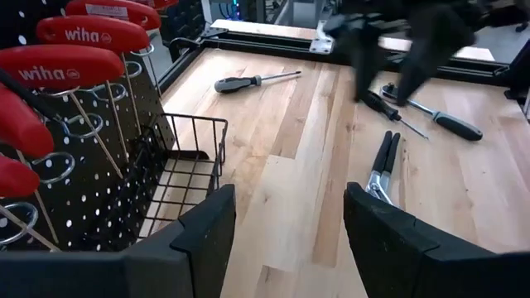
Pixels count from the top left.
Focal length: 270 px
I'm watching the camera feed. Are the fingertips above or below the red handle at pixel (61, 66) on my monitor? Below
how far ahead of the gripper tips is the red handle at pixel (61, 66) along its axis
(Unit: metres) ~0.071 m
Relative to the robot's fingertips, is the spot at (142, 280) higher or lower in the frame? Lower
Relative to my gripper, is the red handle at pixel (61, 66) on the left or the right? Left
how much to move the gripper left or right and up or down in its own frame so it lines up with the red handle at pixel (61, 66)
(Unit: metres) Left: 0.134 m, up: 0.049 m
